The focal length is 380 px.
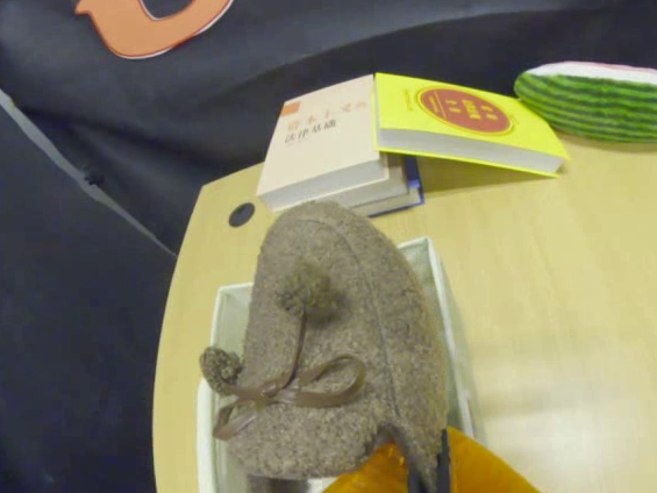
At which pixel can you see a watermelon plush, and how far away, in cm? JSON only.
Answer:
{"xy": [606, 104], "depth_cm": 39.2}

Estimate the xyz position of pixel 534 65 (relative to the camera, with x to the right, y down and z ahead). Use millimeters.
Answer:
(381, -448, 620)

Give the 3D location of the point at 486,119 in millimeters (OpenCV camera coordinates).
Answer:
(203, -209, 468)

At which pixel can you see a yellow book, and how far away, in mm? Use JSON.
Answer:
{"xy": [466, 122], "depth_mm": 451}

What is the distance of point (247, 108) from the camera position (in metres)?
0.73

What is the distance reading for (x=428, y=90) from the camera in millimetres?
509

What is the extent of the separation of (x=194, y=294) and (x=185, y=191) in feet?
1.36

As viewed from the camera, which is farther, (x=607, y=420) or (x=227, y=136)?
(x=227, y=136)

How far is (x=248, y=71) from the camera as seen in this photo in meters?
0.67

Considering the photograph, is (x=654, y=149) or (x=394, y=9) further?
(x=394, y=9)

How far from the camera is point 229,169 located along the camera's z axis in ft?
2.81

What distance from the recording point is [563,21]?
0.53 m

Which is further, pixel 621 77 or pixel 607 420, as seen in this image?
pixel 621 77

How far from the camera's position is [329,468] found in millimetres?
103

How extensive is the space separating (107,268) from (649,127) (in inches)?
44.20

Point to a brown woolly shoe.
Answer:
(334, 350)

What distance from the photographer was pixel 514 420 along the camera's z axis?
290 mm

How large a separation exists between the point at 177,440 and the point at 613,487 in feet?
1.75

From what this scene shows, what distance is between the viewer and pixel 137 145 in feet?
2.58

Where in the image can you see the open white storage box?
(444, 292)

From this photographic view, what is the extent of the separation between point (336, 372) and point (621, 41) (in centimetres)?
91.6
